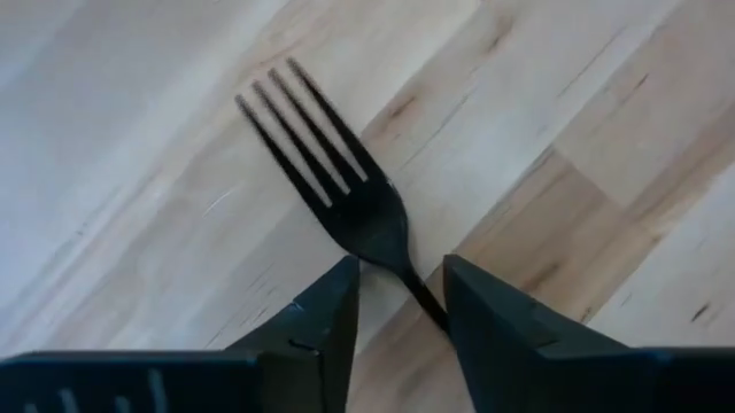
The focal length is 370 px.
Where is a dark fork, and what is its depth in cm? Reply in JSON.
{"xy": [363, 219], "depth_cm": 9.6}
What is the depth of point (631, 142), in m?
0.094
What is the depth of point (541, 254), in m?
0.096
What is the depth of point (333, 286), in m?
0.083
